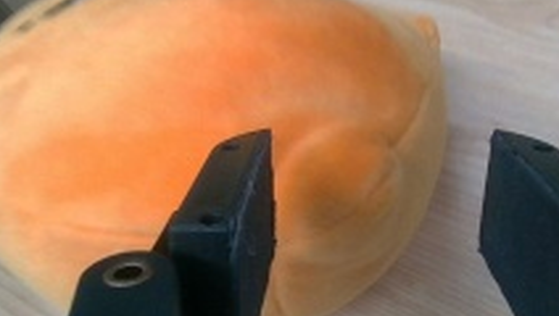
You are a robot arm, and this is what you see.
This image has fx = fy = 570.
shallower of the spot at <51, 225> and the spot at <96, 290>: the spot at <96, 290>
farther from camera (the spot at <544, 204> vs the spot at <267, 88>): the spot at <267, 88>
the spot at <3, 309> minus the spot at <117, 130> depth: 9.2 cm
